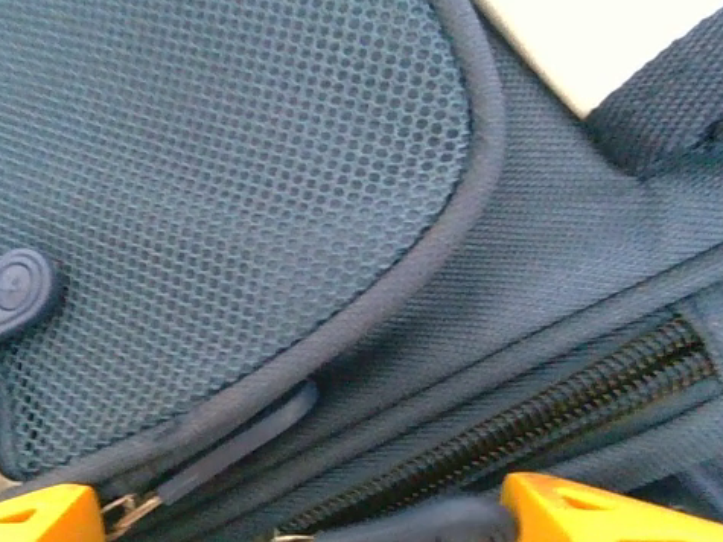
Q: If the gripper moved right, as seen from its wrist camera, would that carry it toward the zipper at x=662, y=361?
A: Yes
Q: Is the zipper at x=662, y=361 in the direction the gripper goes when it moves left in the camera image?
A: No
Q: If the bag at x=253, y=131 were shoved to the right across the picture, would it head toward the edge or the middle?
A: The middle
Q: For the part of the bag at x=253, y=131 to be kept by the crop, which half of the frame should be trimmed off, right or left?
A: Right
